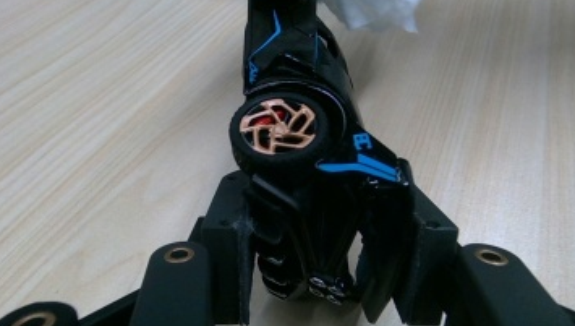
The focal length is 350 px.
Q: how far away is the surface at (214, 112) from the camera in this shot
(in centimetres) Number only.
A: 17.8
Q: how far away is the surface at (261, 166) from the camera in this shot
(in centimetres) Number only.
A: 6.5
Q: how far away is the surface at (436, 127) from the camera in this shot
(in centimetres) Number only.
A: 16.8
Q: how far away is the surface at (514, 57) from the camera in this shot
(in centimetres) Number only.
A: 20.1
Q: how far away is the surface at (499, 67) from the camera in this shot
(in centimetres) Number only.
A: 19.6
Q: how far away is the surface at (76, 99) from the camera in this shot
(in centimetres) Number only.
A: 18.7
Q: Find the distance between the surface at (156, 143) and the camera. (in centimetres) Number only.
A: 16.5
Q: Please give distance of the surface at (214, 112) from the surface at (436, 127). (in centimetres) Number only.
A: 10.8
